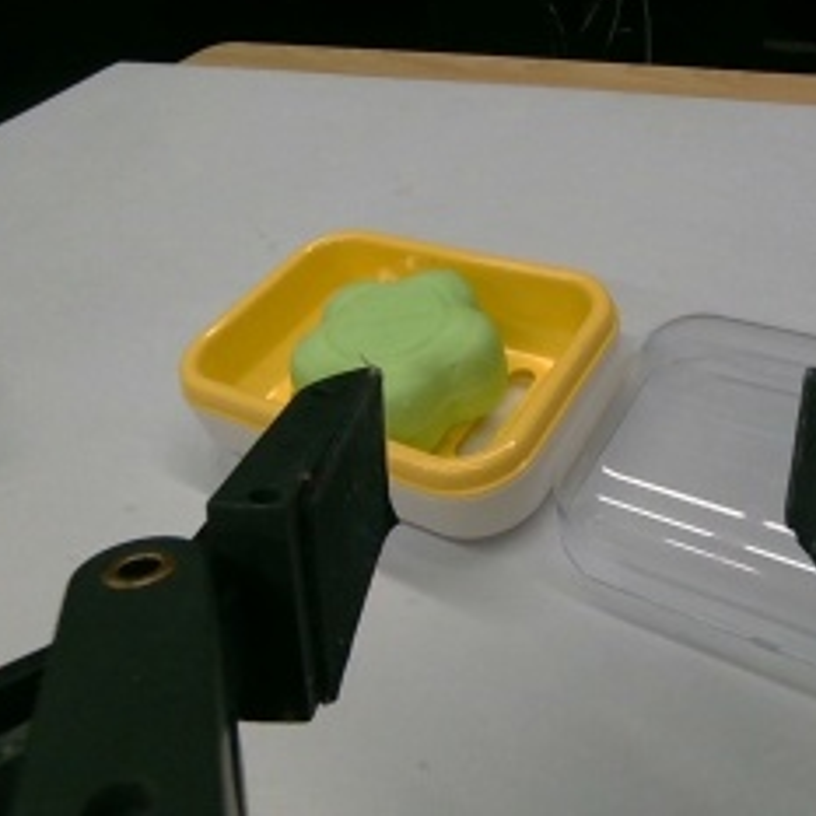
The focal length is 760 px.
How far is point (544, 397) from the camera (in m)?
0.211
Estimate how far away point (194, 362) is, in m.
0.247
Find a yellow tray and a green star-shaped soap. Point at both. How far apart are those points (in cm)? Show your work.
Yellow tray: pixel (264, 327), depth ≈ 27.1 cm
Green star-shaped soap: pixel (400, 355), depth ≈ 21.7 cm
Offset in the image plane ≈ 5.9 cm
Depth offset = 27.1 - 21.7 = 5.4 cm
Distance = sqrt(offset in the image plane^2 + depth offset^2) = sqrt(5.9^2 + 5.4^2) = 8.0 cm
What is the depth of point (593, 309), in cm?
23.4
